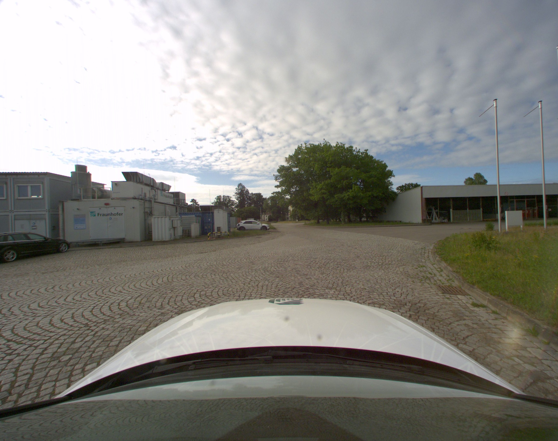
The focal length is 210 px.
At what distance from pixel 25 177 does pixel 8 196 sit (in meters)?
1.85

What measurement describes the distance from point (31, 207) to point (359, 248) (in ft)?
79.5

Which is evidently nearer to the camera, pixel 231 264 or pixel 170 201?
pixel 231 264

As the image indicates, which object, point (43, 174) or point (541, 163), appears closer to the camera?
point (541, 163)

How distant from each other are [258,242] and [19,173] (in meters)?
19.1

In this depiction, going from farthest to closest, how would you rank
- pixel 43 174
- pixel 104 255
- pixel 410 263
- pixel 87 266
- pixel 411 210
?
1. pixel 411 210
2. pixel 43 174
3. pixel 104 255
4. pixel 87 266
5. pixel 410 263

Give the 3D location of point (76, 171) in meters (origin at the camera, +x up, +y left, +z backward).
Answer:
(3.88, 16.92, -17.11)

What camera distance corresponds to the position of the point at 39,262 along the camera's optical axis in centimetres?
1009

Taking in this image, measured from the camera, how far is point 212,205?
75.8 feet

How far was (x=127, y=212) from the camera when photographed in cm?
1720

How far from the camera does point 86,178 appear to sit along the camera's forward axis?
17.4m

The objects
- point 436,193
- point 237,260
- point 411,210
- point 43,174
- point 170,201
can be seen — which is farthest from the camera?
point 411,210

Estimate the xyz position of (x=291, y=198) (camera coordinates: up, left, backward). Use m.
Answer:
(4.42, -1.90, -45.29)

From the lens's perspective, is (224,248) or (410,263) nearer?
(410,263)

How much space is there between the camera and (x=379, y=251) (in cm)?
933

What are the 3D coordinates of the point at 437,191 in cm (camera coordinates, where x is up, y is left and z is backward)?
(416, -2313, -3115)

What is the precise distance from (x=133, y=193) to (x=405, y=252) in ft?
65.7

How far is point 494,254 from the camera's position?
648cm

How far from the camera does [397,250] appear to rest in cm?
944

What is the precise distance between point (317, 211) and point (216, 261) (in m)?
34.7

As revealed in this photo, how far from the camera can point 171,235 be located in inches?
713

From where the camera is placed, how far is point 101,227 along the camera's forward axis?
16.9 metres

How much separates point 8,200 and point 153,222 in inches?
417
